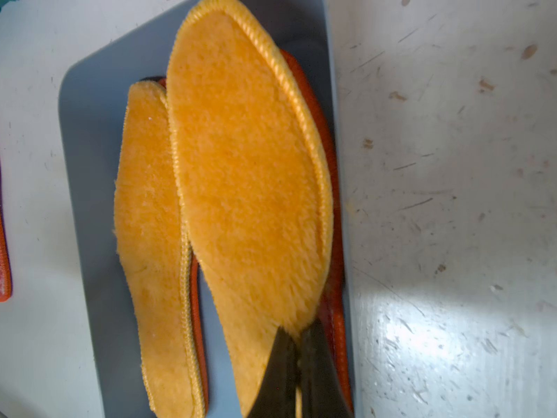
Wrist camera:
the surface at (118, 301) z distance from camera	19.2 centimeters
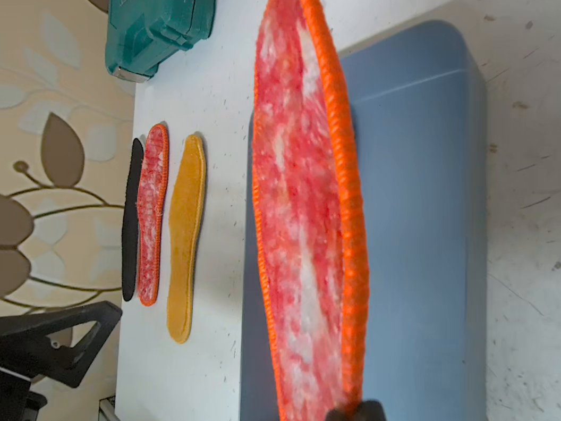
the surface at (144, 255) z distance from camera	56.3 centimeters
